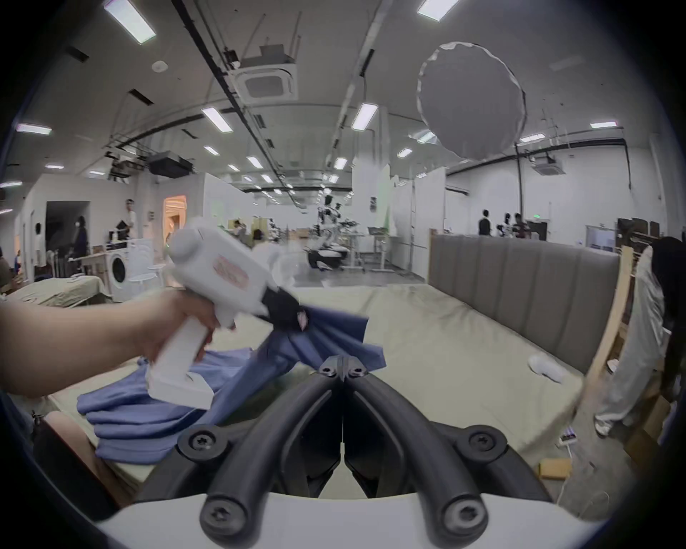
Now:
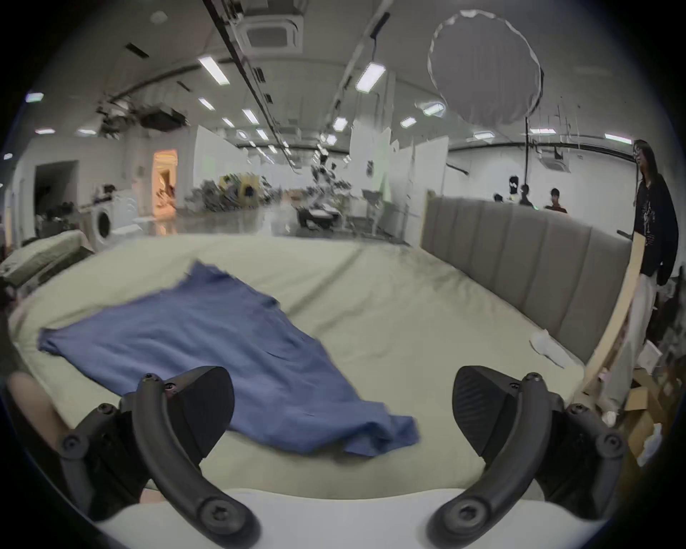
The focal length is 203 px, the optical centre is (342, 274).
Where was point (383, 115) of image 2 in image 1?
[380, 150]
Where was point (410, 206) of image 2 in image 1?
[415, 236]
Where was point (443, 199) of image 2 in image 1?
[445, 237]
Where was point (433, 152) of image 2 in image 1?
[432, 183]
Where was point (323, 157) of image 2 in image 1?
[327, 197]
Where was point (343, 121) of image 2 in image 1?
[343, 160]
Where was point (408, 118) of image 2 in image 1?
[404, 149]
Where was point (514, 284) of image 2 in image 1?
[515, 311]
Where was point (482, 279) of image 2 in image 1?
[486, 310]
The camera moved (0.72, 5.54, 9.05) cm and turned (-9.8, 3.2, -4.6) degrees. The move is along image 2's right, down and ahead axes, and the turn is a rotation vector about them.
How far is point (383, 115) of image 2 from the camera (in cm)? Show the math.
In image 1: (380, 150)
Lens distortion: too large to triangulate
Estimated depth ≈ 511.6 cm
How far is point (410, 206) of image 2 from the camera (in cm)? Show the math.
In image 1: (415, 236)
Lens distortion: small
Without the rotation = (415, 236) rotated by (9.8, -3.2, 4.6) degrees = (410, 205)
Shift in y = 205 - 206 = -1 px, too small to triangulate
Estimated depth ≈ 328.7 cm
